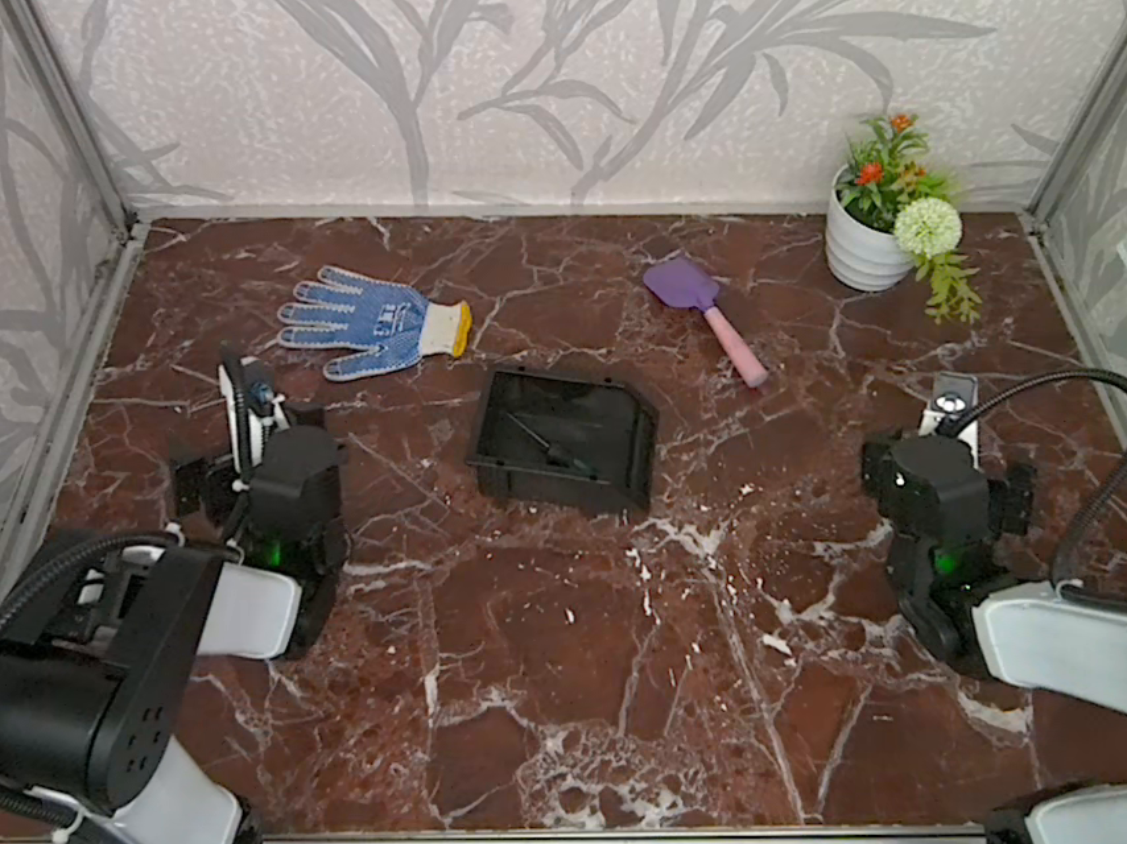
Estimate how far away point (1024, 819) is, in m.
0.656
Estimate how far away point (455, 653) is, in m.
0.886
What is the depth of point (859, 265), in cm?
111.1
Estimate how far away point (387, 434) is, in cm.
103.0
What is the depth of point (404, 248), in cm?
120.7
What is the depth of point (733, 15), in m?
1.071
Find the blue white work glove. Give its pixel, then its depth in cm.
(380, 327), 111.7 cm
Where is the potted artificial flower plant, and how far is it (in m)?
(898, 216), 1.036 m
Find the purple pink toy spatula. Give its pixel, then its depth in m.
(675, 278), 1.169 m
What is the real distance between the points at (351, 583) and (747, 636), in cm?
37.4
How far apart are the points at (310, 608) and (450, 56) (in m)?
0.643
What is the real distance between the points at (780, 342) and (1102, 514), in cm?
36.2
